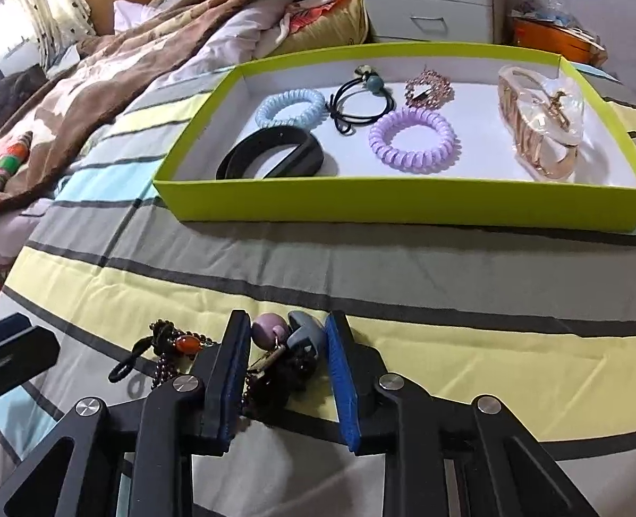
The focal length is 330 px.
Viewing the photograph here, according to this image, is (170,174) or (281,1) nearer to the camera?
(170,174)

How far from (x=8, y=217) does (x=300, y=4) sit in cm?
88.8

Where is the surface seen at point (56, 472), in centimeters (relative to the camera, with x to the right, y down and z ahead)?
(-5.6, 5.0, 4.3)

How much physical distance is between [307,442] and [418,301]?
0.07 m

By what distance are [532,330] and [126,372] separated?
0.597 ft

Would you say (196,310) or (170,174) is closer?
(196,310)

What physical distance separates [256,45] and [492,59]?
620 millimetres

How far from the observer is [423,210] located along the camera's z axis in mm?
138

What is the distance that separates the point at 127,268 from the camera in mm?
172

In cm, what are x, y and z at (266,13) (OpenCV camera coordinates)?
(-11.3, -61.0, 64.0)

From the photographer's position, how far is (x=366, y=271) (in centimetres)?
14.3

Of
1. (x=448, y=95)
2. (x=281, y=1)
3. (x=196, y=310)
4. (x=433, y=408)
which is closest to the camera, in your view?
(x=433, y=408)

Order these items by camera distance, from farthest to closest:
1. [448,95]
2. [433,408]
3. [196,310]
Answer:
[448,95]
[196,310]
[433,408]

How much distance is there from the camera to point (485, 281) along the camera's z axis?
127mm

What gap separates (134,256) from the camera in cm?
17.6

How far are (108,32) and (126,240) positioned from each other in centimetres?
250.2

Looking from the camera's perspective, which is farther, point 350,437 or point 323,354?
point 323,354

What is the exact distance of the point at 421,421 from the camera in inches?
2.62

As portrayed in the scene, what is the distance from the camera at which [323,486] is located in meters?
0.10

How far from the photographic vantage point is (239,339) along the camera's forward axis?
0.10 metres

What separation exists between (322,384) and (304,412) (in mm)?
13

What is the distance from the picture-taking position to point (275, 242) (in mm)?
162

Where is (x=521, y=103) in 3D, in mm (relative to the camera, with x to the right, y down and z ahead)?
(110, -78, 133)
